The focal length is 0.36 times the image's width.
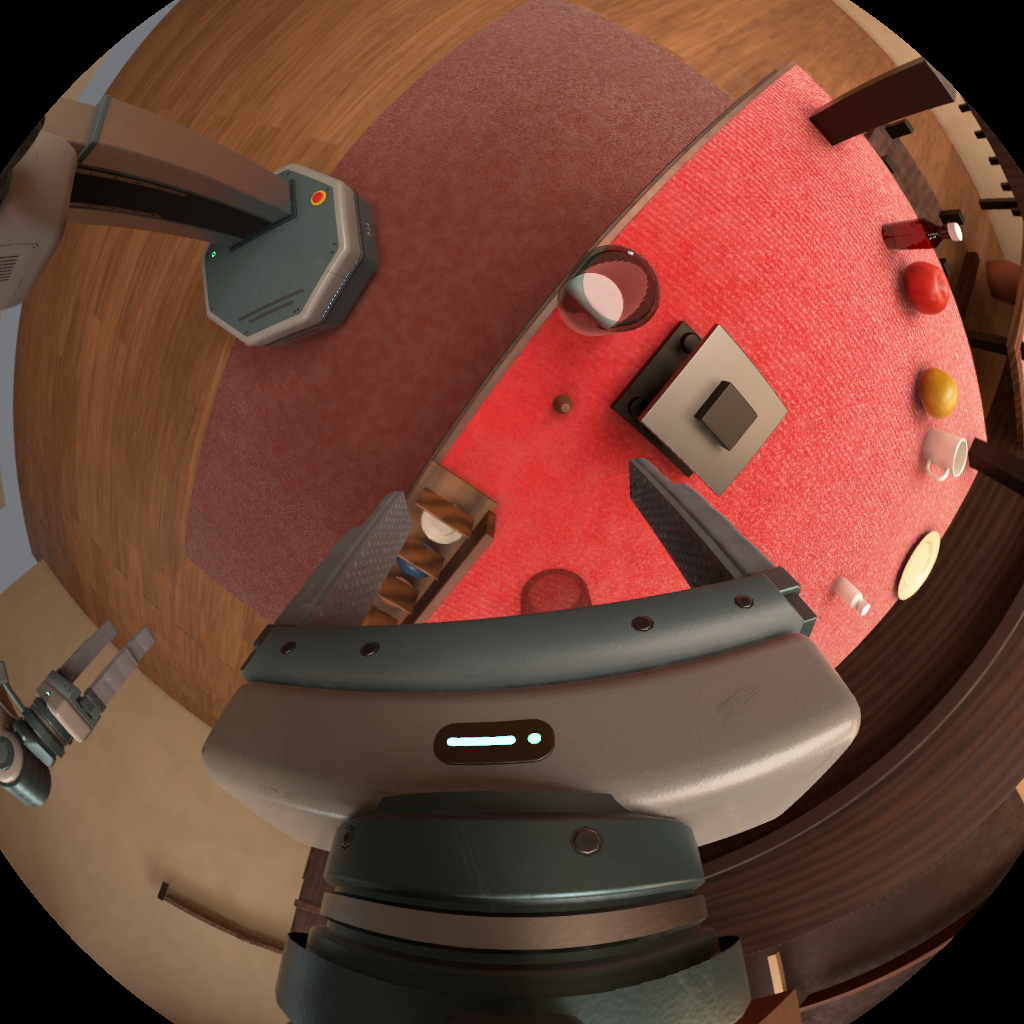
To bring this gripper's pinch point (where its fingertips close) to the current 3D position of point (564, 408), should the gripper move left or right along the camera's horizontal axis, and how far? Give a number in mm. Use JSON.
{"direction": "right", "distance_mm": 54}

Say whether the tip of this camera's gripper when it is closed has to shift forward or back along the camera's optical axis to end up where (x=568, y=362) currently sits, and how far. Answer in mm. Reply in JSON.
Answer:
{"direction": "forward", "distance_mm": 189}

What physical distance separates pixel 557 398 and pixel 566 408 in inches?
1.06

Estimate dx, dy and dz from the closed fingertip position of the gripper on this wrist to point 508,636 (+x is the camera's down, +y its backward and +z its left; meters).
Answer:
(0.036, 0.135, 0.004)

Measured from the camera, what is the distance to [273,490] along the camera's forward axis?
1.281 m

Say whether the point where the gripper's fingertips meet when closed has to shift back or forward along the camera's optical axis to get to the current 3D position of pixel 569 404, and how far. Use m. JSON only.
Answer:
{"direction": "forward", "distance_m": 0.184}

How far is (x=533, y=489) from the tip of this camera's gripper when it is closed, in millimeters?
257

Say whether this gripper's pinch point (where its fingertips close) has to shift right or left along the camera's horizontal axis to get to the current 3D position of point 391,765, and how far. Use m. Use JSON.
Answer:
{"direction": "left", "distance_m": 0.022}

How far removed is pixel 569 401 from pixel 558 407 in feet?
0.049

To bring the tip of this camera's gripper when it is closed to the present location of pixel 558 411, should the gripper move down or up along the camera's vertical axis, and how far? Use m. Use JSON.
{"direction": "up", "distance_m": 0.104}

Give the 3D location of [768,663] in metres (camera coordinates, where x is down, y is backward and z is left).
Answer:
(0.027, -0.051, -0.046)

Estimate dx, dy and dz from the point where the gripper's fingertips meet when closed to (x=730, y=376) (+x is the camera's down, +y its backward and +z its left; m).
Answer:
(-0.123, -0.095, -0.212)

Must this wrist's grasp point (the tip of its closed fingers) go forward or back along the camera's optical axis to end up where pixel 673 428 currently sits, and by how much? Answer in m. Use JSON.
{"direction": "forward", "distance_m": 0.120}

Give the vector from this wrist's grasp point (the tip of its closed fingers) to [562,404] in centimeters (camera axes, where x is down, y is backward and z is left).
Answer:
(-10.7, -18.2, -5.2)

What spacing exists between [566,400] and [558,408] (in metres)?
0.013

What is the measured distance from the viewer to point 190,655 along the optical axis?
1.831m

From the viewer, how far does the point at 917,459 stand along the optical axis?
1.377 ft

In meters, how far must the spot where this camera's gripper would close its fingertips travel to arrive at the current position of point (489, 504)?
0.259

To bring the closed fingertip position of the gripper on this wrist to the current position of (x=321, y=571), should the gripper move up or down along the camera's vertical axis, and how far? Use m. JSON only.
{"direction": "down", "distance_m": 0.034}

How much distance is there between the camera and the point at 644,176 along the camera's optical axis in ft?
2.637
